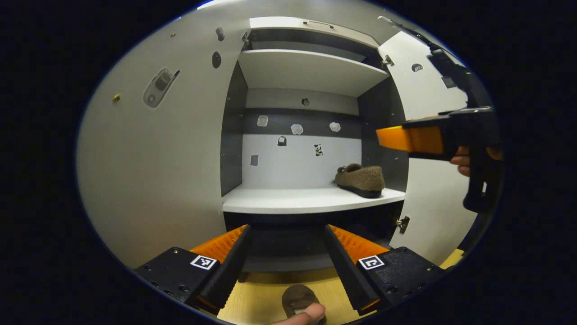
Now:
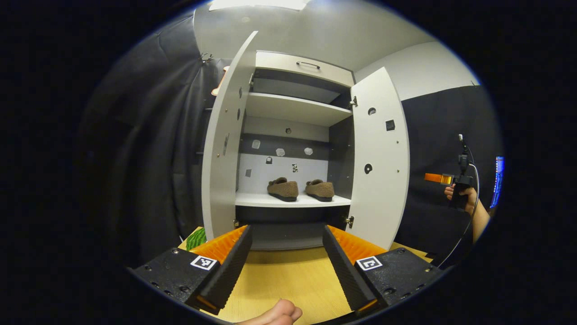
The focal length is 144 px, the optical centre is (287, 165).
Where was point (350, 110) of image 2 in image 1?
[384, 70]
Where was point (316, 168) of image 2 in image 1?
[346, 149]
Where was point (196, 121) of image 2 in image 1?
hidden
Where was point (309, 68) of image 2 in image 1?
[320, 27]
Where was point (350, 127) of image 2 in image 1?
[390, 90]
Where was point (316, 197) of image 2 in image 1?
[355, 191]
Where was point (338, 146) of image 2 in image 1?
[373, 119]
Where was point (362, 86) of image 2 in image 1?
[393, 44]
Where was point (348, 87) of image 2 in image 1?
[374, 48]
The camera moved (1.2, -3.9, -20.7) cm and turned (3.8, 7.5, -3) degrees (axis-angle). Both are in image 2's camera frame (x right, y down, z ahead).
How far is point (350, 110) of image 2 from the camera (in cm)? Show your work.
In image 1: (384, 70)
Lens distortion: too large to triangulate
Depth ≈ 57.5 cm
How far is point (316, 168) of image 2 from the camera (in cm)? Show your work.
In image 1: (346, 149)
Lens distortion: small
Corrected for the turn = (346, 149) rotated by (-3.8, -7.5, 3) degrees = (325, 162)
Parallax in x = 325 - 316 = 9 px, too small to triangulate
Depth ≈ 78.9 cm
